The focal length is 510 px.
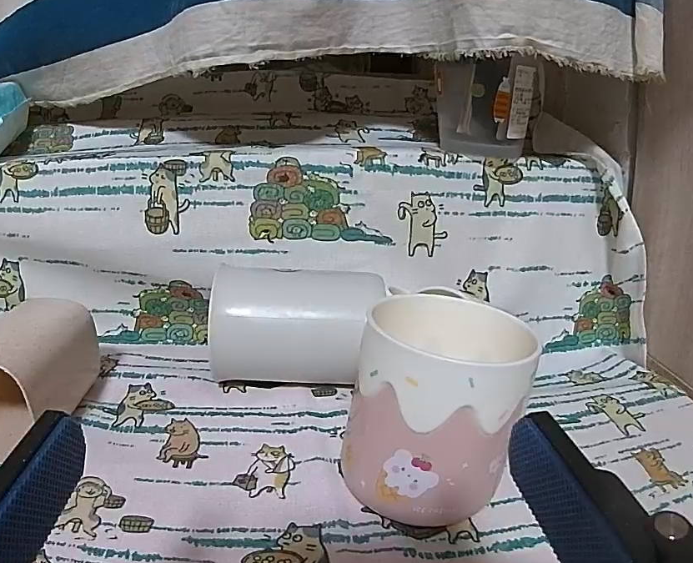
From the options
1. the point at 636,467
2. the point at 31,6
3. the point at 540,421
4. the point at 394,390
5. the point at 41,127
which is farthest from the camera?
the point at 41,127

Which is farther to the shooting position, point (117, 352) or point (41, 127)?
point (41, 127)

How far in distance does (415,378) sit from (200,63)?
25.4 cm

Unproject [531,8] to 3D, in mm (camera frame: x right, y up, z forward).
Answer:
(129, 181, 295)

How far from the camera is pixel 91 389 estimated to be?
316 mm

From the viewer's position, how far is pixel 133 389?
32.5 centimetres

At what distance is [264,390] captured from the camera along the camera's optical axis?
1.119ft

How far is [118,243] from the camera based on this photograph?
360mm

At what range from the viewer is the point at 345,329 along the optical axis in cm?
31.6

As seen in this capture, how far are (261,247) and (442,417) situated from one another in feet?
0.737

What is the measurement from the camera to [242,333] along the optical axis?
0.309 meters

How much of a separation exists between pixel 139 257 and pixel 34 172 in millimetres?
111

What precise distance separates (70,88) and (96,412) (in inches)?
11.39

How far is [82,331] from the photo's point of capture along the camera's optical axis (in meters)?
0.297

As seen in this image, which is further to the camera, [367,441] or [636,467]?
[636,467]

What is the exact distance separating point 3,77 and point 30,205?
0.164m

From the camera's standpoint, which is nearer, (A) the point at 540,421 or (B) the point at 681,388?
(A) the point at 540,421

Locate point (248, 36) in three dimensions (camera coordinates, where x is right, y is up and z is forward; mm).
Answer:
(-64, 165, 313)

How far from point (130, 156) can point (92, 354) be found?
0.158 metres

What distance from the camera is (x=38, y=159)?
0.350 m

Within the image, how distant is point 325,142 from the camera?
42.7cm

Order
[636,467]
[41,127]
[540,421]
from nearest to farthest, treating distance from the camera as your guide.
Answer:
[540,421] < [636,467] < [41,127]

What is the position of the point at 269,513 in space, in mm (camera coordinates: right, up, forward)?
(-35, -113, 231)
